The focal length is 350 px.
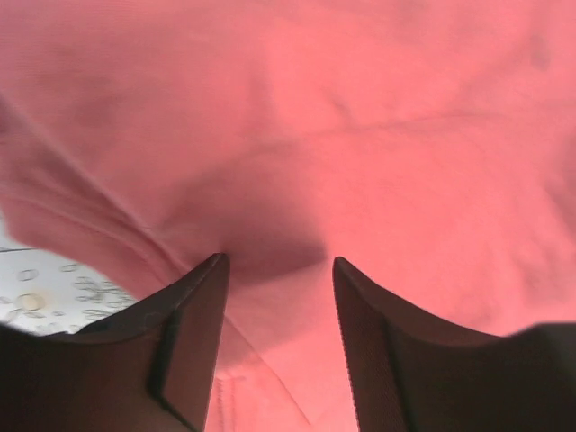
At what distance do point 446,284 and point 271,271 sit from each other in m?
0.094

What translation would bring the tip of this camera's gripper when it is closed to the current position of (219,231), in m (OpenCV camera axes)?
(-0.024, -0.013, -0.002)

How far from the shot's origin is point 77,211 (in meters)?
0.127

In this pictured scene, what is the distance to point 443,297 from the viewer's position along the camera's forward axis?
0.185m

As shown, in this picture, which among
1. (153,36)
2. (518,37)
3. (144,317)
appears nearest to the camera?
(144,317)

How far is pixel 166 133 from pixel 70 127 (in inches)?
1.17

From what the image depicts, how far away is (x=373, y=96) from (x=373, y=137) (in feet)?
0.052

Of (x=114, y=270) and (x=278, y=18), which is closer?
(x=278, y=18)

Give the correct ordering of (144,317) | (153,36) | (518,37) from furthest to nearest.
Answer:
(518,37), (153,36), (144,317)

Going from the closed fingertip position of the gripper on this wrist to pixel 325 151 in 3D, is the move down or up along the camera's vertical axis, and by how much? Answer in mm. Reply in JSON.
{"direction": "up", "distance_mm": 44}

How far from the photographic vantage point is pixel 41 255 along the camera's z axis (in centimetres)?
13.9

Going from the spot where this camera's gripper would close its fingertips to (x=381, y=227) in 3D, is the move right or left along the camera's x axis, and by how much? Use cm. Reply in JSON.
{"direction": "right", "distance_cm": 4.7}

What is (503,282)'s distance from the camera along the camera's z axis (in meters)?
0.189

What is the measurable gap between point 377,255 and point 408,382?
105 millimetres

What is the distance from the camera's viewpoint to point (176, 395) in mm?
88

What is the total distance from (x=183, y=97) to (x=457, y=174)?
0.390 feet

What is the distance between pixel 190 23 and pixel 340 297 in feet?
0.355

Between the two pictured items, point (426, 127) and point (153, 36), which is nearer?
point (153, 36)

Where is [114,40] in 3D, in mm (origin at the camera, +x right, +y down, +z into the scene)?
(-51, -55, 107)

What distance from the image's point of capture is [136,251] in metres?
0.141

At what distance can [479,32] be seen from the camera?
0.130 metres

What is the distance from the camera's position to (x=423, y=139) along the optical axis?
0.145 metres

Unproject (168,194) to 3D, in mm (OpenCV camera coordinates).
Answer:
(-42, -9, 132)

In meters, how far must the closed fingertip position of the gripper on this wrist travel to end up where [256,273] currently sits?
0.014

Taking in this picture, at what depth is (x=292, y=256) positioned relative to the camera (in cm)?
15.8

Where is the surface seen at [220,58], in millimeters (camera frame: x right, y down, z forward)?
(-20, -53, 116)
